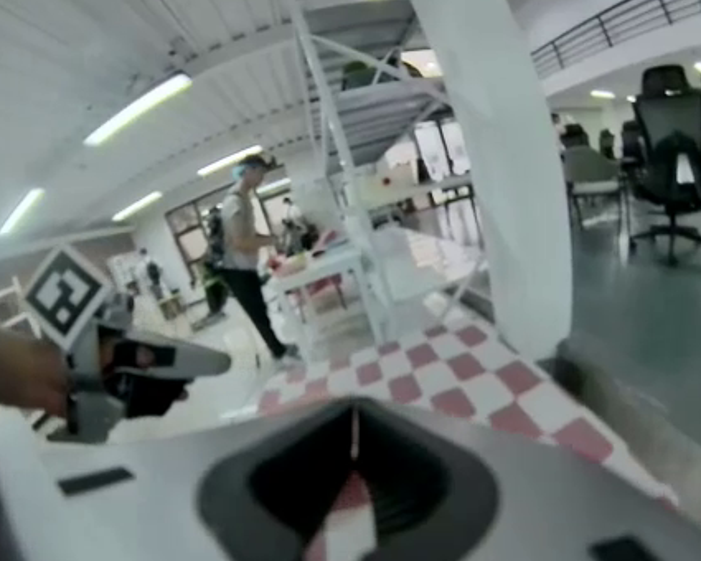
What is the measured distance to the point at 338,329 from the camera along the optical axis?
7.452 feet

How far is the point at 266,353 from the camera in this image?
2.237 m

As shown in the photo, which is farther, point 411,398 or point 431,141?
point 431,141

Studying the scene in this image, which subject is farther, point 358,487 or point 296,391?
point 296,391

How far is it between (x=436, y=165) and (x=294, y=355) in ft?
18.461

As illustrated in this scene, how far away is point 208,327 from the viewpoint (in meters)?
3.548

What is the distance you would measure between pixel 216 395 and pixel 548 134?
8.349ft

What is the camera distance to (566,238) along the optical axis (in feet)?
2.329

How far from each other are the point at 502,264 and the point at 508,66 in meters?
0.689

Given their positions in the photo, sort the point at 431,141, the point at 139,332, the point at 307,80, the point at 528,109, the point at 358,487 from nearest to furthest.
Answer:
1. the point at 139,332
2. the point at 358,487
3. the point at 528,109
4. the point at 307,80
5. the point at 431,141

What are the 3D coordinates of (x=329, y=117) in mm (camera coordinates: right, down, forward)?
(-77, -565, 769)

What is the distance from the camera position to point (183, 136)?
302.9 cm

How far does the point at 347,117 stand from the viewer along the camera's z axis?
1.066 m

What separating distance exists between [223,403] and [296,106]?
4.213 meters

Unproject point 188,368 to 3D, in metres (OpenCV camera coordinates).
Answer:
(-0.142, 0.077, 0.190)

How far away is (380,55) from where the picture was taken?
1.142 m

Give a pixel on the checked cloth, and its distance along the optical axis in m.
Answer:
[456,372], 0.485 m

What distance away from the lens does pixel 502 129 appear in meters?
0.621
